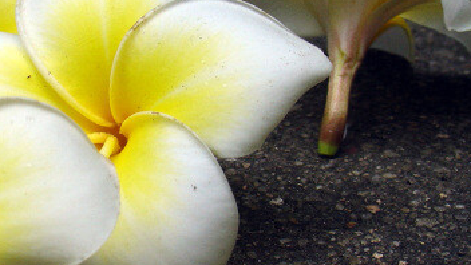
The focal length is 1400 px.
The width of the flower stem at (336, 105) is 0.005 m.
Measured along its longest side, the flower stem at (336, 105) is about 0.021 m.
